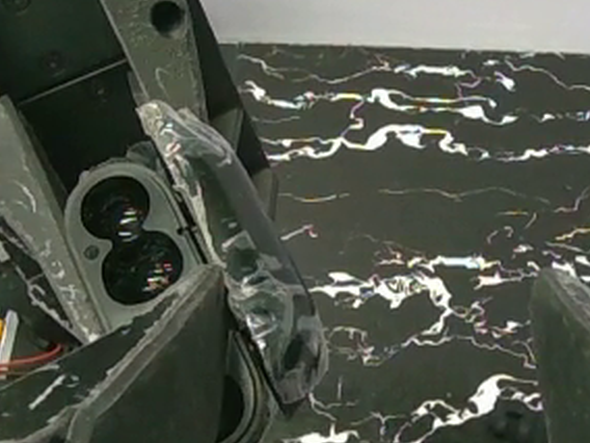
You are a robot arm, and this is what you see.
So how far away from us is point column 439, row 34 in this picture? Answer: around 74.5 cm
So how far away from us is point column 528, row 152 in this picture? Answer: around 63.5 cm
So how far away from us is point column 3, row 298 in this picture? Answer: around 46.0 cm
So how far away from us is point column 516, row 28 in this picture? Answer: around 73.4 cm
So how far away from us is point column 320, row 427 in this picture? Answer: around 51.1 cm
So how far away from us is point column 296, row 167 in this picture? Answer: around 62.5 cm
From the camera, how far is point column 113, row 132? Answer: around 22.5 cm
